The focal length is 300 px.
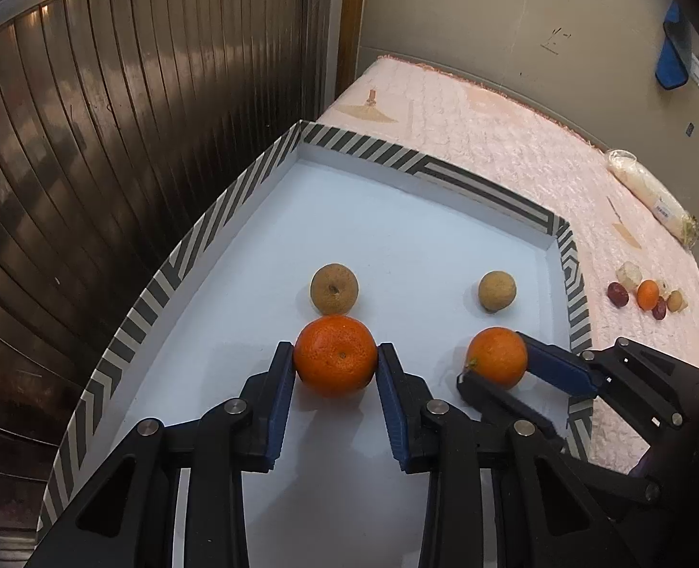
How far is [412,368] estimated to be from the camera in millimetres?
141

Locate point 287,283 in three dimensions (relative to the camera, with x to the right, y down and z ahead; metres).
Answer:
(-0.034, 0.000, 0.158)

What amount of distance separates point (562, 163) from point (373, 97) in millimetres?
289

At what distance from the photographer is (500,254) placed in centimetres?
19.2

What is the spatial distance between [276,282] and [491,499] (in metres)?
0.165

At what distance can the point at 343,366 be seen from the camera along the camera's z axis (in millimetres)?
104

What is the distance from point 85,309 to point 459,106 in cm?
51.7

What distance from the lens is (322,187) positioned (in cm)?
20.2

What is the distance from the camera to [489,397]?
11.0cm

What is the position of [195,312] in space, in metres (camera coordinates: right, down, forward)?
(-0.081, 0.015, 0.140)

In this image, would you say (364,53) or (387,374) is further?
(364,53)

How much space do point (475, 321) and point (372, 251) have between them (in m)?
0.075

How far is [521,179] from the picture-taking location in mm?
264

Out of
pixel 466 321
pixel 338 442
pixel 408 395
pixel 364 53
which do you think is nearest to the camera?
pixel 408 395

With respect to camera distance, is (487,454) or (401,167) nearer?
(487,454)

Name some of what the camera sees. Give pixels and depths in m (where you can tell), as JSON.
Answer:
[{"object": "pink quilted bed", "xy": [505, 146], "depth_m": 0.303}, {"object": "striped-rim box", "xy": [223, 208], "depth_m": 0.145}, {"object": "wrapped white roll", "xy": [648, 194]}, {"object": "ribbed metal wall", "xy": [97, 113]}]

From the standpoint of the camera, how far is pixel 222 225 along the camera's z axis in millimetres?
150

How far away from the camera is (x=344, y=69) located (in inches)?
22.77
